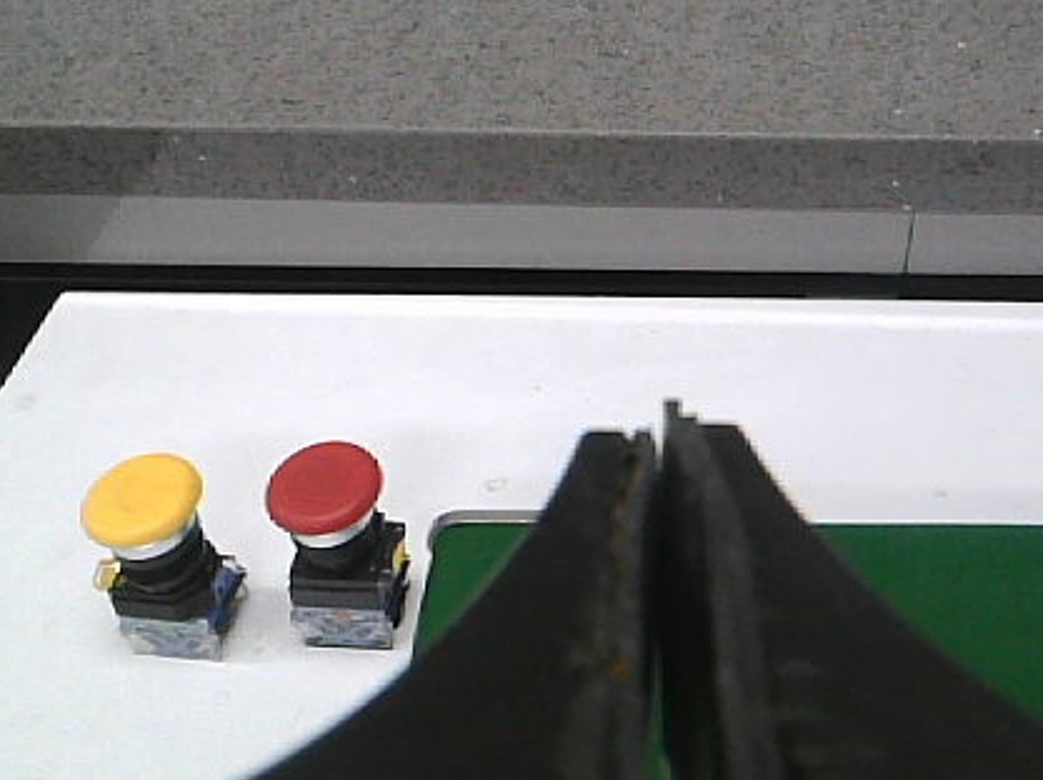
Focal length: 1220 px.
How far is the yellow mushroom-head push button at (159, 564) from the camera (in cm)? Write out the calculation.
Real span ~ 3.8 cm
Edges: (106, 588), (209, 542)
Apparent span = sqrt((209 - 106)**2 + (588 - 542)**2) = 113 px
Depth = focal length * real span / apparent span = 1220 * 3.8 / 113 = 41.0 cm
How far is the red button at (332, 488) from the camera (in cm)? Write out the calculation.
Real span ~ 3.8 cm
Edges: (268, 488), (381, 488)
Apparent span = 381 - 268 = 113 px
Depth = focal length * real span / apparent span = 1220 * 3.8 / 113 = 41.0 cm
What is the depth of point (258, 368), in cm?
56.5
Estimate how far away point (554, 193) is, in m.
0.561
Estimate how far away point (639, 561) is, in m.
0.098
